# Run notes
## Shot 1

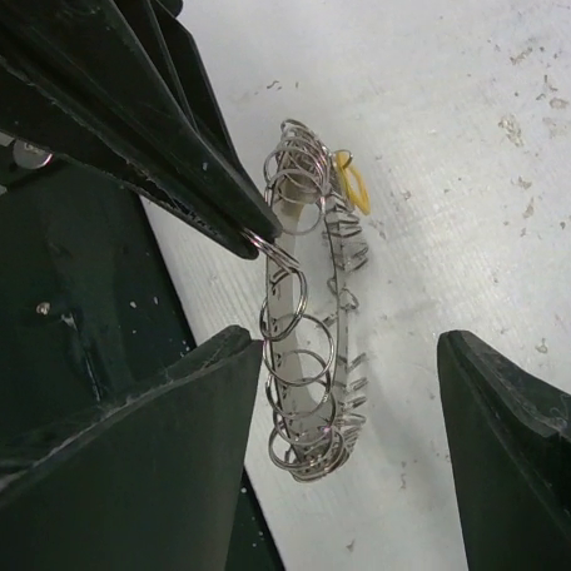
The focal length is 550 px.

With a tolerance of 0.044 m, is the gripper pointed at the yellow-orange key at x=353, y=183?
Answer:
no
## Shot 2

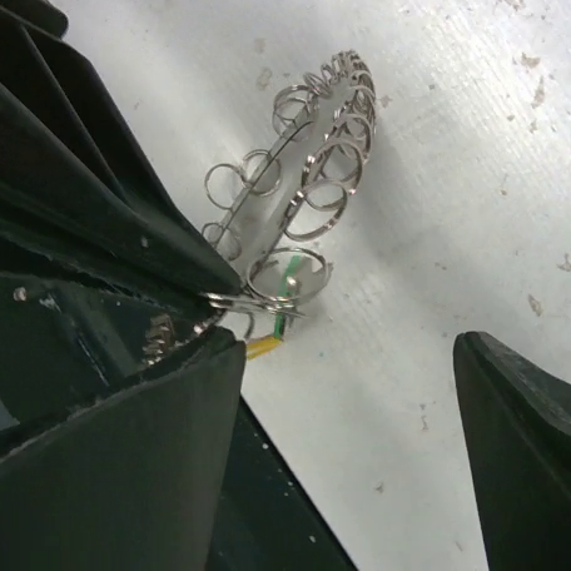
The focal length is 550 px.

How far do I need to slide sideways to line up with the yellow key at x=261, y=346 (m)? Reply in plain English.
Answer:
Approximately 0.046 m left.
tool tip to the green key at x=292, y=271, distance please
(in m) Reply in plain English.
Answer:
0.137 m in a straight line.
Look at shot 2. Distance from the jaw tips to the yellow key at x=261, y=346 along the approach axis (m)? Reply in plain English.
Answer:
0.068 m ahead.
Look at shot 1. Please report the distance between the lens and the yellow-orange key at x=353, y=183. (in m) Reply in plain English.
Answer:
0.332 m from the camera.
